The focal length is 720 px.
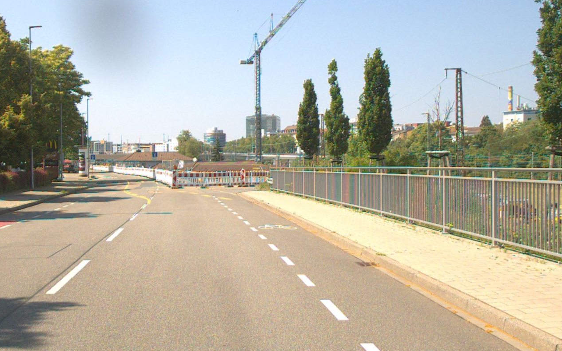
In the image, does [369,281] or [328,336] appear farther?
[369,281]

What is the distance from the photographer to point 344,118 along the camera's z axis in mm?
34436

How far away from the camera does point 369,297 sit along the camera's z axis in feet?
28.5

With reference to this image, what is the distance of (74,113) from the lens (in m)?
74.8

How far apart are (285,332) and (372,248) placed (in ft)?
20.7

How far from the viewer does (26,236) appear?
1604 cm

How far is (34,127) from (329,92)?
2243 cm

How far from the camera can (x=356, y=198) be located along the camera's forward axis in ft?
75.1

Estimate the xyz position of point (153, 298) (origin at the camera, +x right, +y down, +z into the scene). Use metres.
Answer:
(-1.48, 1.37, 8.30)

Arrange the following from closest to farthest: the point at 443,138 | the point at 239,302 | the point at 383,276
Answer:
1. the point at 239,302
2. the point at 383,276
3. the point at 443,138

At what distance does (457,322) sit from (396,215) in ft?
38.8

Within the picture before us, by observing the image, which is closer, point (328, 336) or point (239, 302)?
point (328, 336)

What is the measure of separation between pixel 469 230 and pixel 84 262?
7.16m

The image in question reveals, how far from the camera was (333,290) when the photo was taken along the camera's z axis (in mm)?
9133

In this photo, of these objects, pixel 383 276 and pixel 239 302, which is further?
pixel 383 276

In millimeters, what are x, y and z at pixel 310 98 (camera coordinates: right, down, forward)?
(1683, -4225, 41572)

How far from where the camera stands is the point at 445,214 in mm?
15187

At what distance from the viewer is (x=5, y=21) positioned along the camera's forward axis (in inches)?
1851

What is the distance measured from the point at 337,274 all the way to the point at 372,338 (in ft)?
13.1

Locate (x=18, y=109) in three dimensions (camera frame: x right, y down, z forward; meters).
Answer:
(-16.22, -3.89, 43.54)

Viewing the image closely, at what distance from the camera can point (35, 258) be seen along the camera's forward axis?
11859 mm

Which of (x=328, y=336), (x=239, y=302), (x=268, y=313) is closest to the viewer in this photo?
(x=328, y=336)

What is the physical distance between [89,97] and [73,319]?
7329cm
